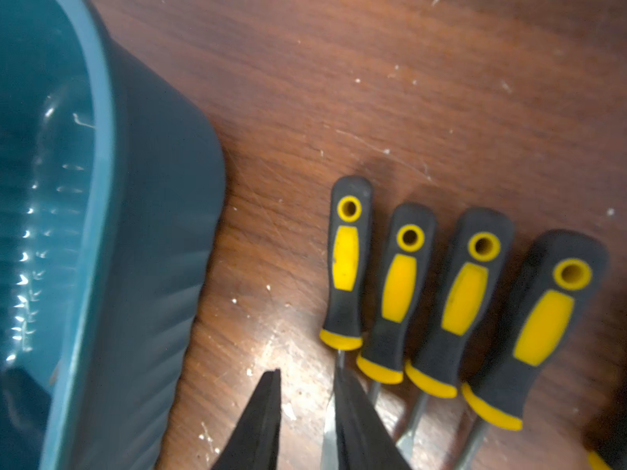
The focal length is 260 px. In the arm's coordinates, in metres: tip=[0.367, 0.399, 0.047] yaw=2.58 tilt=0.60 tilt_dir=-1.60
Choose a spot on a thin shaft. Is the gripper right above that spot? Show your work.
Thin shaft: pixel (476, 438)
Going straight down, the gripper lands at: (323, 361)
Gap right in the picture ~ 0.059 m
Gap up in the picture ~ -0.018 m
Picture right, in the arm's axes = (cos(yaw), sin(yaw)) = (cos(2.58), sin(2.58)) = (-0.846, 0.533)
Picture up, in the arm's axes = (-sin(yaw), cos(yaw)) = (-0.533, -0.846)
Move = gap right * picture right + gap up * picture up = 0.059 * (-0.846, 0.533) + (-0.018) * (-0.533, -0.846) = (-0.040, 0.047) m
Goal = tip + move = (0.367, 0.399) + (-0.040, 0.047) = (0.327, 0.446) m
Length of the move = sqrt((-0.040)**2 + 0.047**2) = 0.062 m
Lined up (within 0.02 m)? 0.062 >= 0.02, so no
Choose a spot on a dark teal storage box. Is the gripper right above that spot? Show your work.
Dark teal storage box: pixel (66, 162)
Going straight down, the gripper lands at: (323, 361)
Gap right in the picture ~ -0.167 m
Gap up in the picture ~ 0.099 m
Picture right, in the arm's axes = (cos(yaw), sin(yaw)) = (cos(2.58), sin(2.58)) = (-0.846, 0.533)
Picture up, in the arm's axes = (-sin(yaw), cos(yaw)) = (-0.533, -0.846)
Move = gap right * picture right + gap up * picture up = -0.167 * (-0.846, 0.533) + 0.099 * (-0.533, -0.846) = (0.089, -0.173) m
Goal = tip + move = (0.367, 0.399) + (0.089, -0.173) = (0.456, 0.226) m
Length of the move = sqrt(0.089**2 + (-0.173)**2) = 0.195 m
Lined up (within 0.02 m)? 0.195 >= 0.02, so no
